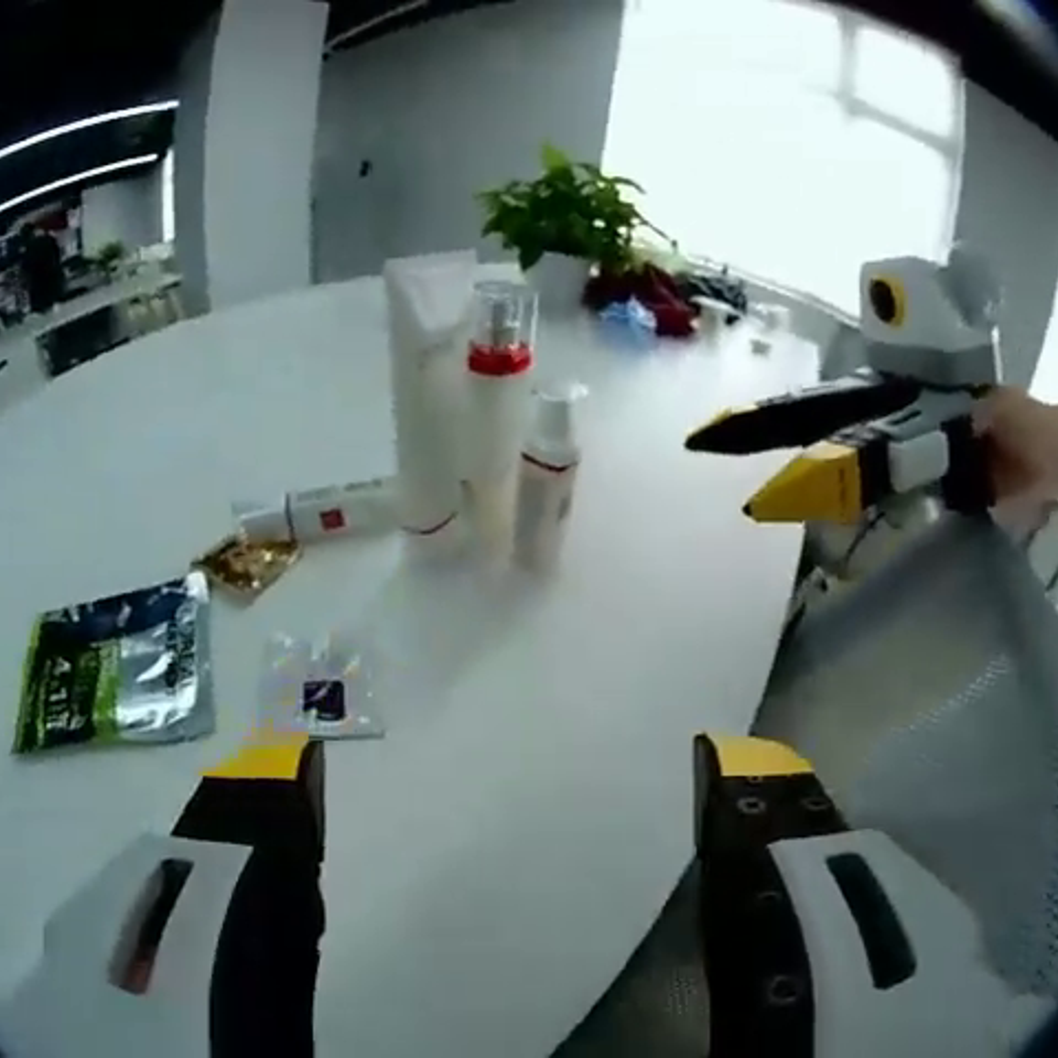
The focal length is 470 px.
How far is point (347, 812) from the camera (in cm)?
17.7
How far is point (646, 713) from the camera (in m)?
0.231
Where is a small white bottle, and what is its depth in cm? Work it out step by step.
Position in the image: (549, 461)
Opposite edges: (518, 471), (573, 479)
Apparent size = √((573 - 518)² + (479 - 471)²) = 56 px
Physical size ≈ 3.1 cm
Distance = focal length · physical size / apparent size = 470 · 3.1 / 56 = 26.0 cm
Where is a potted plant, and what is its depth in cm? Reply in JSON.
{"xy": [569, 221], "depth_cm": 72.9}
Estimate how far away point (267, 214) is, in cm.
191.1
